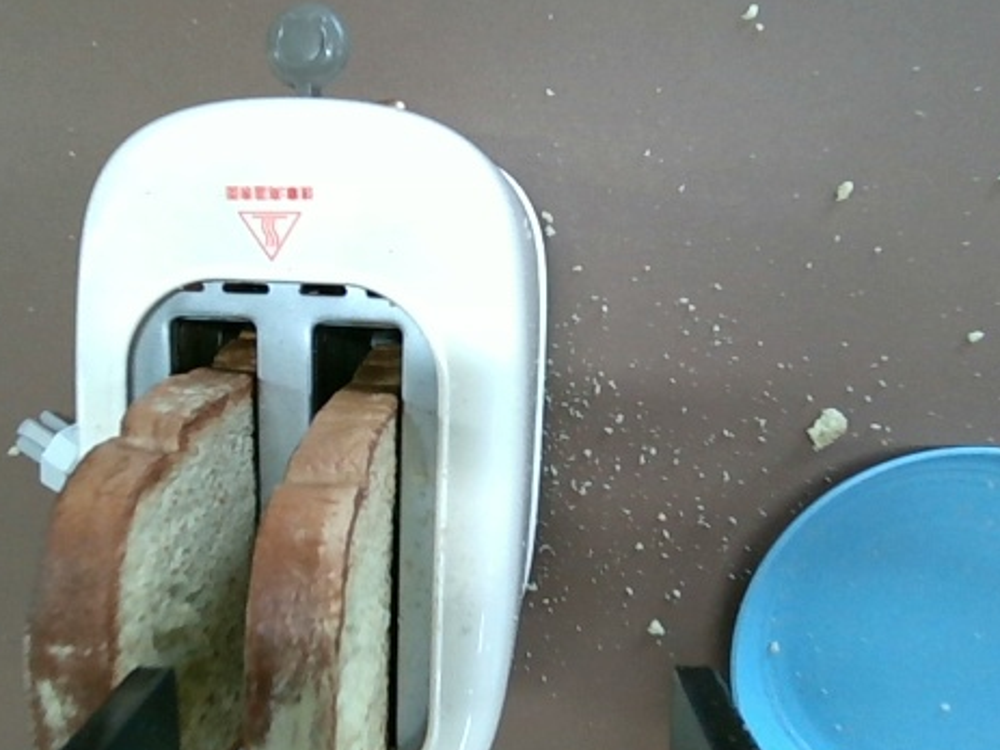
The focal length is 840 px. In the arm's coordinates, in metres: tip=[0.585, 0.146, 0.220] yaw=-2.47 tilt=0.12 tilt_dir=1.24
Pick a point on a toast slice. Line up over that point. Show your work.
Toast slice: at (316, 651)
Spot straight below the gripper: (469, 552)
Error right in the image: about -0.022 m
Error up in the image: about 0.008 m (as if seen from straight overhead; perspective puts the point's pixel below the landing spot)
Image right, in the arm's axes = (cos(yaw), sin(yaw)) = (cos(-2.47), sin(-2.47)) = (-0.783, -0.622)
Image up, in the arm's axes = (-sin(yaw), cos(yaw)) = (0.622, -0.783)
Move = error right * image right + error up * image up = -0.022 * (-0.783, -0.622) + 0.008 * (0.622, -0.783) = (0.022, 0.007) m
Target = tip + move = (0.585, 0.146) + (0.022, 0.007) = (0.607, 0.153) m
Length of the move = sqrt(0.022^2 + 0.007^2) = 0.023 m
Lined up before moving (within 0.02 m)? 0.023 >= 0.02, so no
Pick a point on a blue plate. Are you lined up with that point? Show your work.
Blue plate: at (951, 634)
Spot straight below the gripper: (469, 552)
Error right in the image: about 0.201 m
Error up in the image: about -0.096 m
Image right, in the arm's axes = (cos(yaw), sin(yaw)) = (cos(-2.47), sin(-2.47)) = (-0.783, -0.622)
Image up, in the arm's axes = (-sin(yaw), cos(yaw)) = (0.622, -0.783)
Move = error right * image right + error up * image up = 0.201 * (-0.783, -0.622) + (-0.096) * (0.622, -0.783) = (-0.217, -0.050) m
Target = tip + move = (0.585, 0.146) + (-0.217, -0.050) = (0.368, 0.096) m
Length of the move = sqrt((-0.217)^2 + (-0.050)^2) = 0.223 m
Lined up (within 0.02 m)? 0.223 >= 0.02, so no
